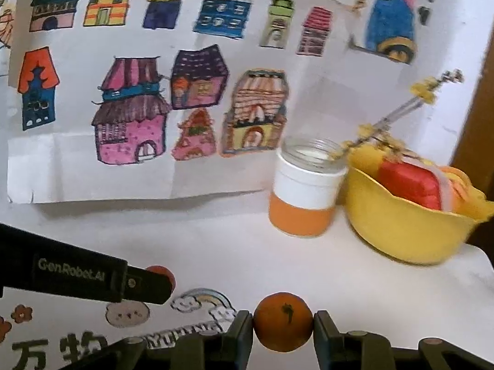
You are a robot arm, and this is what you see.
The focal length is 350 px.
Which of the orange at (282, 317) or the orange-and-white jar could the wrist camera touch with a shorter straight move?

the orange

Treating the image as a 2D array with row 0 at the bottom, is the orange-and-white jar in a lower-numbered row than the orange at (282, 317)?

no

Which thirds line could the yellow bowl at (415, 234) reach without crossing the centre of the frame: left or right?

right

